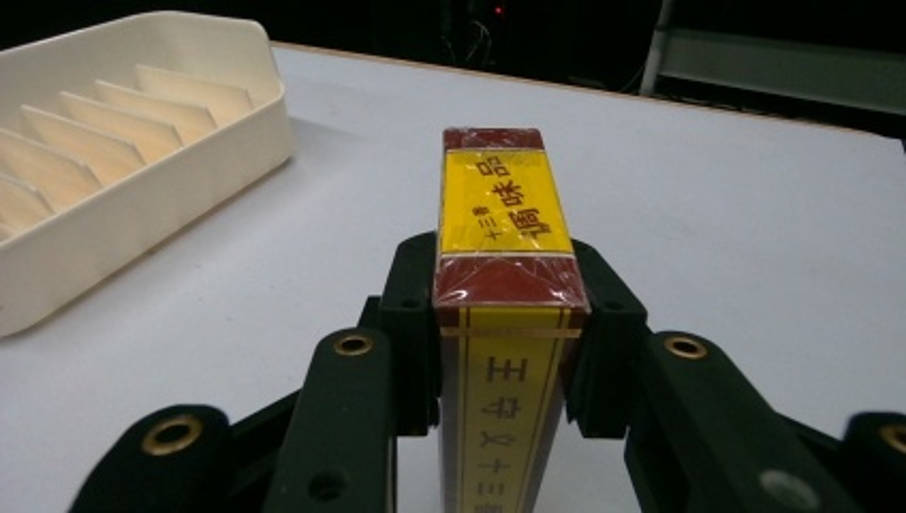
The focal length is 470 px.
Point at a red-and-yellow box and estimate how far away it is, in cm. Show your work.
Position in the image: (511, 304)
Endpoints: (439, 320), (582, 320)
Span in the image = 582 - 439 = 143 px
Actual span: about 2.3 cm
Distance = focal length * actual span / span in the image = 470 * 2.3 / 143 = 7.6 cm
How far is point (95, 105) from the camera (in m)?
0.29
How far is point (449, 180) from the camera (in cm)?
10.2
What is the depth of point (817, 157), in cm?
32.4
